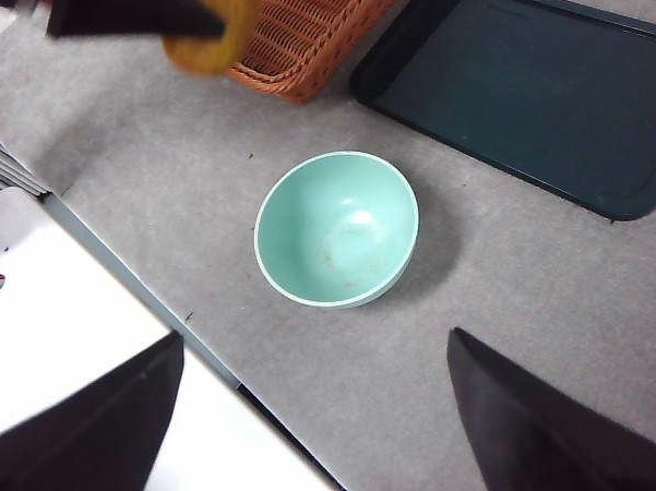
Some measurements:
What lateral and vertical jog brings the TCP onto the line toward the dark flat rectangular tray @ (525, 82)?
right: 171 mm, then up: 37 mm
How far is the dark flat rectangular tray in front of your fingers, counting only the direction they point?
~313 mm
